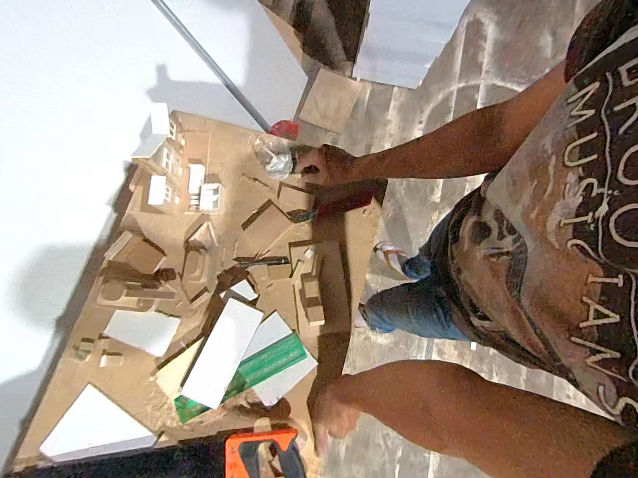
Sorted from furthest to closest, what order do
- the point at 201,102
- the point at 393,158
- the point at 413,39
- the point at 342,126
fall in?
the point at 342,126 > the point at 413,39 > the point at 201,102 > the point at 393,158

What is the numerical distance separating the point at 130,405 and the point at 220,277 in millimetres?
275

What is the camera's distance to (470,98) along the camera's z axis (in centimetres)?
150.6

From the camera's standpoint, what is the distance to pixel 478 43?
158.9cm

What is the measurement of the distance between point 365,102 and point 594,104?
148.6 centimetres

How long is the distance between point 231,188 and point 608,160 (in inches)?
22.47

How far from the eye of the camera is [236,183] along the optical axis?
1.984 ft

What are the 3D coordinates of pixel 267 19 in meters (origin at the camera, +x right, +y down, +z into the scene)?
(-0.249, -1.055, 1.323)

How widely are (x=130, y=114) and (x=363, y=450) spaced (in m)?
1.50

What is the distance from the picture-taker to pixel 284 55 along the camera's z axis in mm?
1455

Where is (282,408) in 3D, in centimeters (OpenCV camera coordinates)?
(-6.7, 30.9, 50.2)

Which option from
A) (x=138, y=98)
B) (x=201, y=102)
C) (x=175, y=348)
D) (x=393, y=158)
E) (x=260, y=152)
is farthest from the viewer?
(x=201, y=102)

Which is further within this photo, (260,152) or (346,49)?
(346,49)

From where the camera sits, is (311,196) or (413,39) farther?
(413,39)

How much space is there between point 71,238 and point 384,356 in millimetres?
1282

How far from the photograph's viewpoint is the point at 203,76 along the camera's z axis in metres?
1.05

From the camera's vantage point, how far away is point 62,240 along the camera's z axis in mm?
783

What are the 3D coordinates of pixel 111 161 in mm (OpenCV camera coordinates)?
(-641, -239, 852)

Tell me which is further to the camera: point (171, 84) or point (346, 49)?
point (346, 49)

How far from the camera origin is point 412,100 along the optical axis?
4.956 feet

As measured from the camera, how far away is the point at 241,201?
0.60 meters

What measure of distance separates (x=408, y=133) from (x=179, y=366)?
1.53m

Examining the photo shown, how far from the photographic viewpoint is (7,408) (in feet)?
2.29
